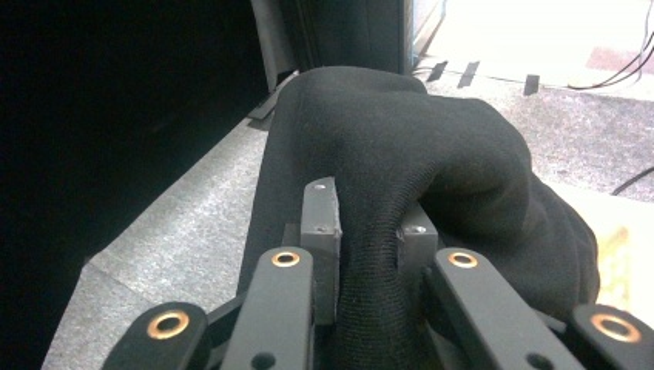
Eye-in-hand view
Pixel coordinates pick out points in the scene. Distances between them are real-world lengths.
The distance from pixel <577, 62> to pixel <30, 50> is 1.84m.
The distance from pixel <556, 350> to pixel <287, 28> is 1.33m.
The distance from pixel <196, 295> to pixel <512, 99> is 1.39m.
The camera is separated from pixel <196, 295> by 1.06m.
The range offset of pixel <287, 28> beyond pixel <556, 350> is 1.18m.
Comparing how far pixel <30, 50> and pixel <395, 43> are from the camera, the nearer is pixel <30, 50>.
